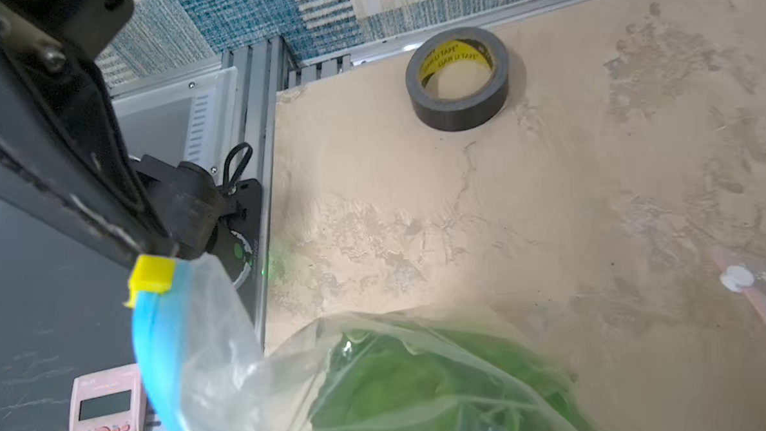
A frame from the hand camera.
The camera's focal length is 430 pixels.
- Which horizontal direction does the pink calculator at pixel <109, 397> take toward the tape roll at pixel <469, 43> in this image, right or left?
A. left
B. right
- B
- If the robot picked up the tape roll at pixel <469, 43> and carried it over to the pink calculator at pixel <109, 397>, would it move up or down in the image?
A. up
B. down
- B
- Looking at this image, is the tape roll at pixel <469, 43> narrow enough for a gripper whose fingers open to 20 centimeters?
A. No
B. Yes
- B
